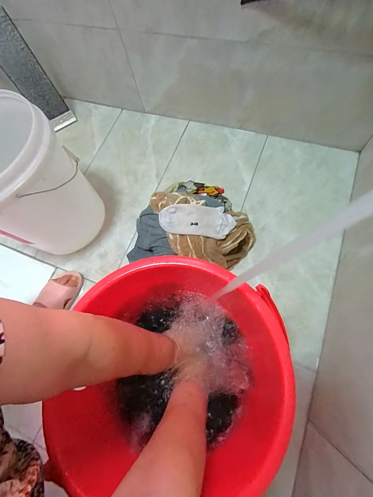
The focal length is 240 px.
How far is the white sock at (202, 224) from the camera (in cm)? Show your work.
Opposite edges: (158, 216), (236, 224)
Actual size ~ 20.9 cm
Size in the image = sqrt((236 - 158)**2 + (224 - 216)**2) = 78 px
Distance = focal length * actual size / size in the image = 240 * 20.9 / 78 = 64.3 cm
